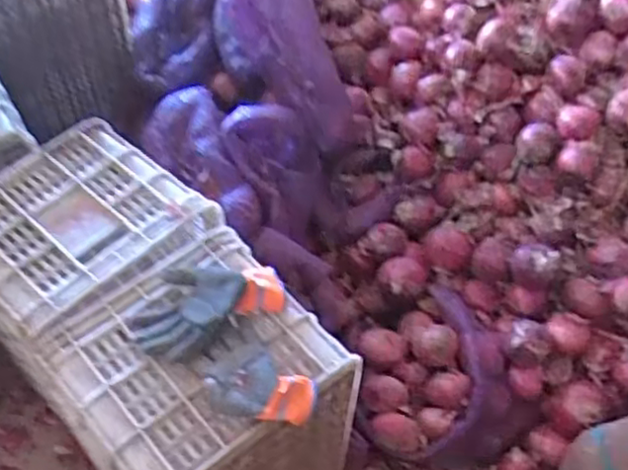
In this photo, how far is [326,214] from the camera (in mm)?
1555

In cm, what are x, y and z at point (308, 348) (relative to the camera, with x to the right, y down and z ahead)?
(-1.0, 15.4, 91.3)

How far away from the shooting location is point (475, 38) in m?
1.551

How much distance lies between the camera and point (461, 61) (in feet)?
4.963

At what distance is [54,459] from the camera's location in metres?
1.332

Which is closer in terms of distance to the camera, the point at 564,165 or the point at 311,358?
the point at 311,358

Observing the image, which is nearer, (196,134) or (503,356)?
(503,356)

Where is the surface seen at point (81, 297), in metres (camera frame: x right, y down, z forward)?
(-0.328, 0.089, 0.940)

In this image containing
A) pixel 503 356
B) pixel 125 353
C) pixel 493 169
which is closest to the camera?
pixel 125 353

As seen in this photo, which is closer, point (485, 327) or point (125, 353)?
point (125, 353)

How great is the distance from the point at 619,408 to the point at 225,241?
76.6cm

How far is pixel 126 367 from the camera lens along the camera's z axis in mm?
874

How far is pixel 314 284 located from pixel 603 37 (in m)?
0.738

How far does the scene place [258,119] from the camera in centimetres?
150.9

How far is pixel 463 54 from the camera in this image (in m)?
1.513

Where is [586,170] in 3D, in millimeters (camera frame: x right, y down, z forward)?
(501, -111, 1364)

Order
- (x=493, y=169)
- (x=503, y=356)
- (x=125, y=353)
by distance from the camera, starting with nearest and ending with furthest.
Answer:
(x=125, y=353), (x=503, y=356), (x=493, y=169)

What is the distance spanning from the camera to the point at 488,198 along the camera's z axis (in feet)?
4.934

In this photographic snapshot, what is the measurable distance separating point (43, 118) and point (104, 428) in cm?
129.6

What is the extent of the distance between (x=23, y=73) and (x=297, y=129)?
78.6 centimetres

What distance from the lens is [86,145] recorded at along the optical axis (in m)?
1.167

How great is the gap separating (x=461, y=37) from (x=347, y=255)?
0.526 m

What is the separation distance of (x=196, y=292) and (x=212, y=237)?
0.402 ft
